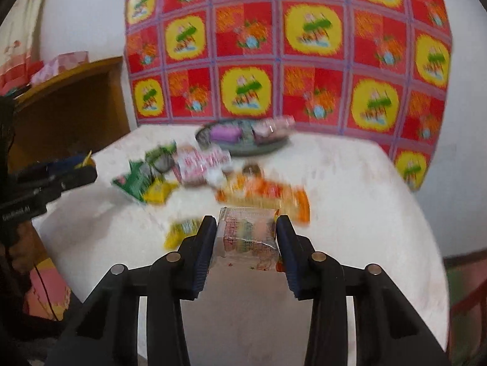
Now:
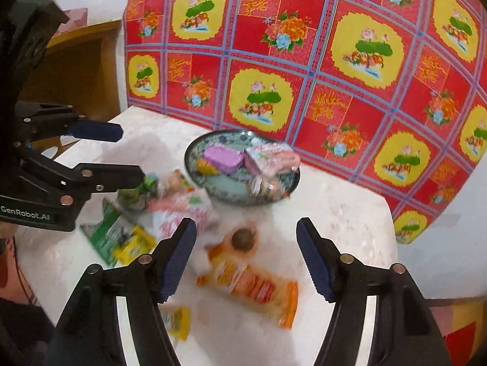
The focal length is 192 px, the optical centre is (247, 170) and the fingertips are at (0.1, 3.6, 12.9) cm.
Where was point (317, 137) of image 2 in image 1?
[298, 107]
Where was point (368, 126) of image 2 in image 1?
[335, 85]
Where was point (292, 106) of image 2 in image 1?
[271, 88]
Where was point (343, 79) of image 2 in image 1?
[302, 55]
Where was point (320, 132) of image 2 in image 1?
[298, 102]
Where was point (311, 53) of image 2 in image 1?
[274, 44]
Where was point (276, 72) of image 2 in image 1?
[253, 66]
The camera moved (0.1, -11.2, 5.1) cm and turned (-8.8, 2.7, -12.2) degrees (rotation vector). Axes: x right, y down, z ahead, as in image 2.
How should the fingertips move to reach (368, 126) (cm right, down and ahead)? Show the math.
In image 1: (335, 85)
Lens distortion: too large to triangulate
Depth by eye ≈ 26.8 cm
Right of the camera ≈ 20.4 cm
Down from the camera ≈ -7.3 cm
Offset = (right, down, depth) - fingertips = (20.4, -7.3, 26.8) - (0.1, 3.6, 12.9) = (20.3, -10.9, 13.9) cm
Is that point where the fingertips would close? no
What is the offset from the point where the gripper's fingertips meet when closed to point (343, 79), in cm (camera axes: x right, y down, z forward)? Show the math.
In image 1: (302, 55)
Lens distortion: too large to triangulate
Depth by eye ≈ 24.3 cm
Right of the camera ≈ 14.7 cm
Down from the camera ≈ -14.0 cm
Offset = (right, down, depth) - fingertips = (14.7, -14.0, 24.3) - (0.1, 3.6, 12.9) = (14.6, -17.6, 11.4) cm
Is that point where the fingertips would close? no
